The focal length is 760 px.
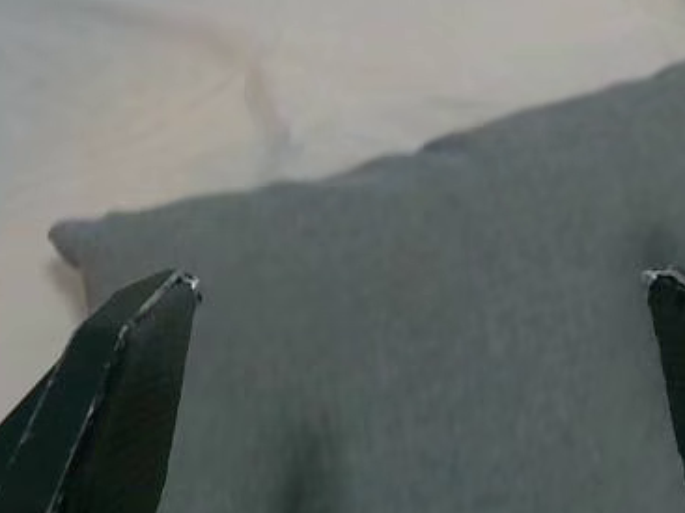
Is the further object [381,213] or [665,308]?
[381,213]

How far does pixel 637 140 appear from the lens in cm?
32.8

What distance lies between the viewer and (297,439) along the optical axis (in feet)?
0.905

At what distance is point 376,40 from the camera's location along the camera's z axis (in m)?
0.512

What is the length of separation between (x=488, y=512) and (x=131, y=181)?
0.305 m

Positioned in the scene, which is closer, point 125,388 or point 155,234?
point 125,388

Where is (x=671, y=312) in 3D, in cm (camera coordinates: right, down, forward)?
(4.5, 0.8, 10.4)

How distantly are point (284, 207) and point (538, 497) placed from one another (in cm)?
15.2

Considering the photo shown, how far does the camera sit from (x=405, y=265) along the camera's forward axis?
0.978 feet

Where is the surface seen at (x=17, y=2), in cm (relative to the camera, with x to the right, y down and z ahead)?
(-24.2, -18.9, 56.4)

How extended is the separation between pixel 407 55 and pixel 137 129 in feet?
0.604

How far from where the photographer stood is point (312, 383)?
28.2 cm

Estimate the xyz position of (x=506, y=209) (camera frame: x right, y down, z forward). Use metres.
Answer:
(0.067, -0.019, 0.309)

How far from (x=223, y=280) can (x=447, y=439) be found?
0.348ft

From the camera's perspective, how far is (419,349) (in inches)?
11.12

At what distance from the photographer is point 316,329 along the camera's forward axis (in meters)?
0.290

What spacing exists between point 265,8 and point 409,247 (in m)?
0.299

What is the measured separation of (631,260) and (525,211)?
0.045 metres

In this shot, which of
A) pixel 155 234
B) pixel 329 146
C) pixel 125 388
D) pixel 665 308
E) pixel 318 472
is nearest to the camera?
pixel 125 388

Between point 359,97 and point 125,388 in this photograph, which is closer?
point 125,388

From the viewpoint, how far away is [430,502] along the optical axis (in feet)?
0.875

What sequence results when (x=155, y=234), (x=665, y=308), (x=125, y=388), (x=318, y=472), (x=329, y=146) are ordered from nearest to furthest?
(x=125, y=388) → (x=665, y=308) → (x=318, y=472) → (x=155, y=234) → (x=329, y=146)

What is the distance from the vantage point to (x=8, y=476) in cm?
7.1
